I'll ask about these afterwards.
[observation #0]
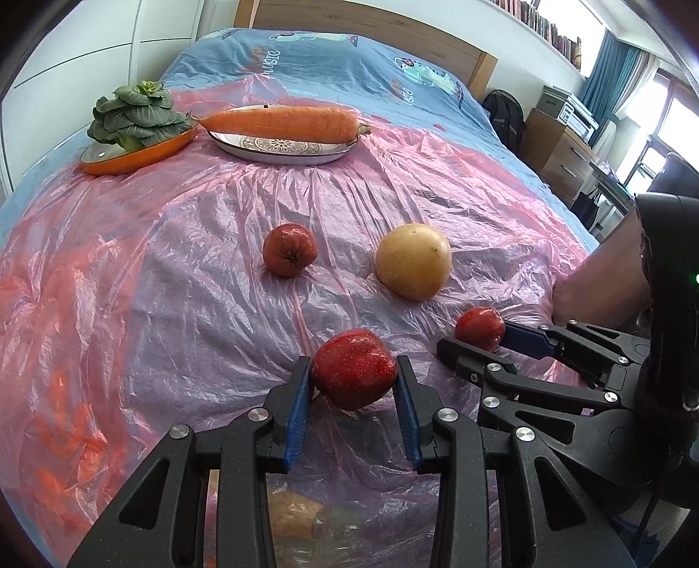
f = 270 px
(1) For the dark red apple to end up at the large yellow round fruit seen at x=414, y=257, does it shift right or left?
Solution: Right.
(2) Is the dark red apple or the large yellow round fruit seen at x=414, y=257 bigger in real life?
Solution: The large yellow round fruit.
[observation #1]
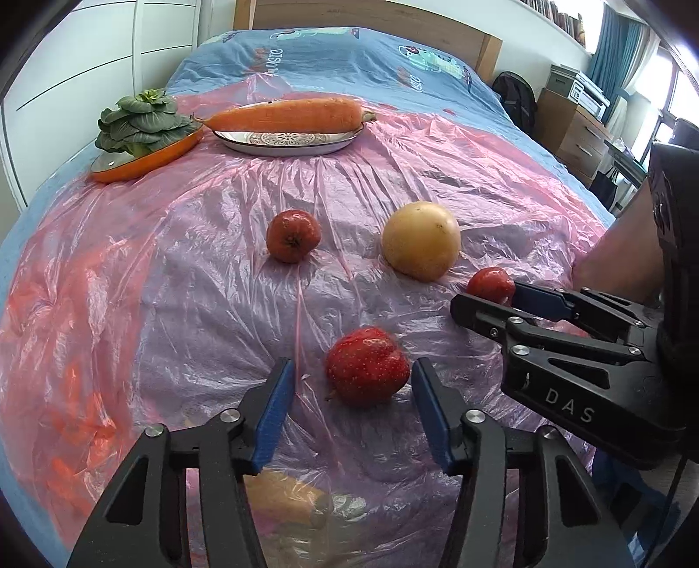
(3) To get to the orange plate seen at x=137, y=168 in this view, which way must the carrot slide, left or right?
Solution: Left.
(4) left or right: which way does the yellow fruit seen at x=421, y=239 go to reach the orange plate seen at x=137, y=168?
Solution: Left.
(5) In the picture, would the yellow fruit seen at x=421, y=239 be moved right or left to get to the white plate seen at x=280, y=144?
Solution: Left.
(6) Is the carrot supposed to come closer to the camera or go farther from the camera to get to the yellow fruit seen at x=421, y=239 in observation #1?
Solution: Closer.
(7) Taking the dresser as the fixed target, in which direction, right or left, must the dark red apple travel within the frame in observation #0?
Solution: Right.
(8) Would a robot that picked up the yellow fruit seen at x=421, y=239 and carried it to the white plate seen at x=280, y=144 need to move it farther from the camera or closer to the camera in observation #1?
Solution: Farther.
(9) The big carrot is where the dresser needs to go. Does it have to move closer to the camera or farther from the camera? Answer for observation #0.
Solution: Closer.
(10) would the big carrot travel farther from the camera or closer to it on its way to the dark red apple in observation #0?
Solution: Closer.
